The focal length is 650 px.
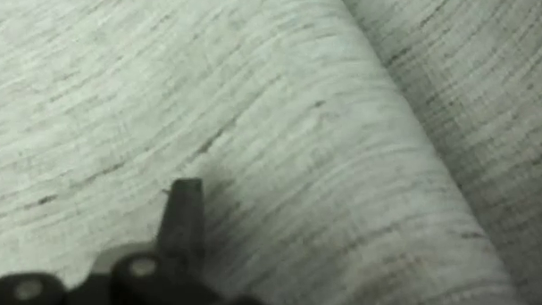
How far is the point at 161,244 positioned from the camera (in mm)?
126

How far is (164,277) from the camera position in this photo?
11.3 cm

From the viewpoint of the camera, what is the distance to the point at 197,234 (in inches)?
5.31

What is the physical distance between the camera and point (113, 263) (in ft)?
0.410

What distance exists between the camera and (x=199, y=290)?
108 mm
